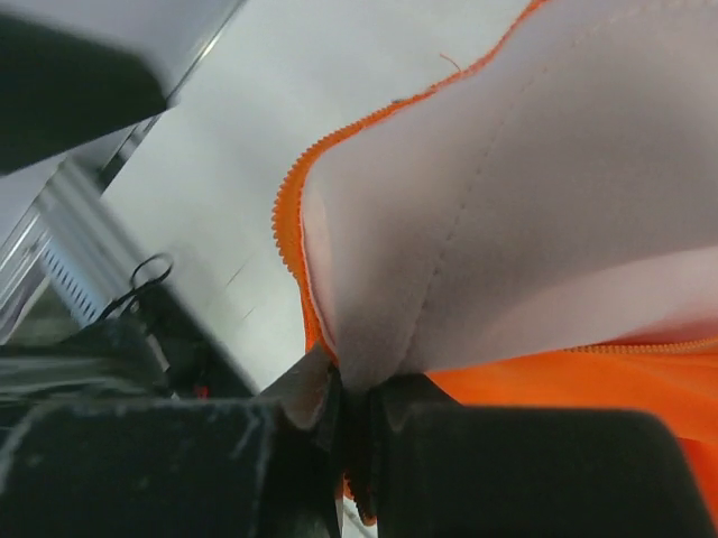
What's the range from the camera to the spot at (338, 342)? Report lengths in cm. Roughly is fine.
10
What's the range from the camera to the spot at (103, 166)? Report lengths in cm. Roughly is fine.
56
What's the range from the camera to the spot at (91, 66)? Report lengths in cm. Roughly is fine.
12
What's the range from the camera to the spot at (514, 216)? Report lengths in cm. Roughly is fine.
11
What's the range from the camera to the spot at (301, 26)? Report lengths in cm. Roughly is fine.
47
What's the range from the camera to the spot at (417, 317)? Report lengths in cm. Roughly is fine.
10
